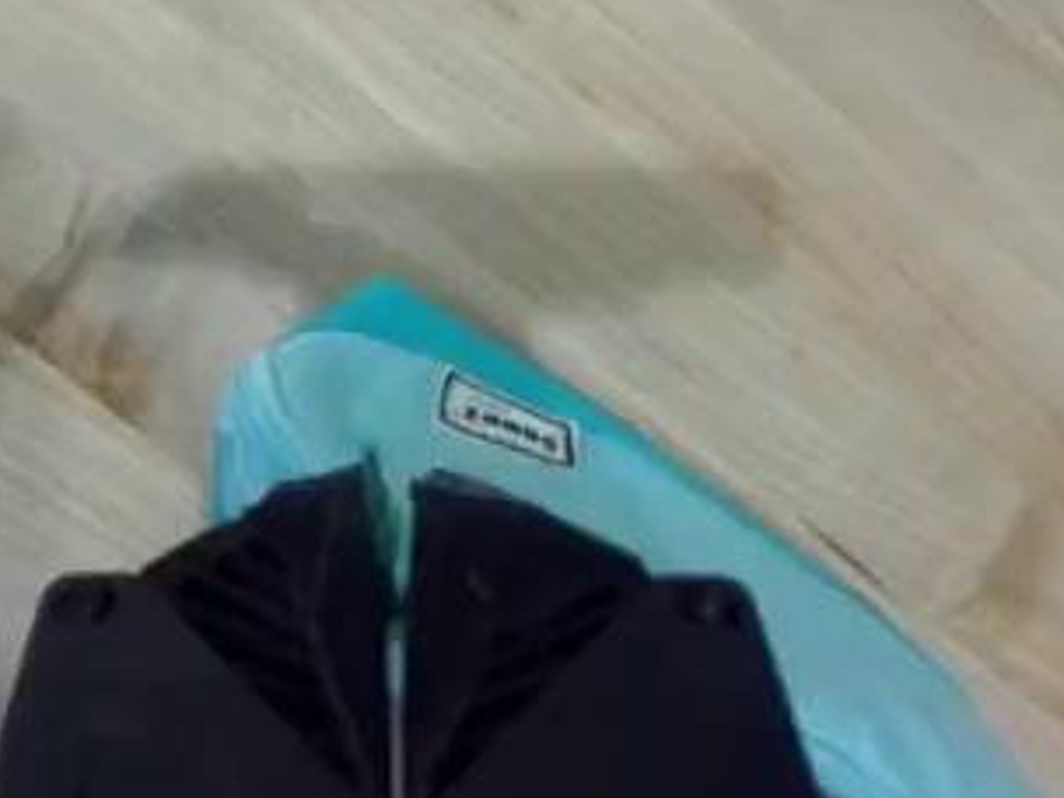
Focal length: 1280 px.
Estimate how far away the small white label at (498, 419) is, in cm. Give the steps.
Physical size: about 3.4 cm
Endpoints: (442, 395), (577, 454)
Apparent size = sqrt((577 - 442)^2 + (454 - 395)^2) = 147 px
Depth = focal length * physical size / apparent size = 1280 * 3.4 / 147 = 29.6 cm
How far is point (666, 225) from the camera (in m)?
0.340
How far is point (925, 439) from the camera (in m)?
0.351
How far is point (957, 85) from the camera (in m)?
0.343
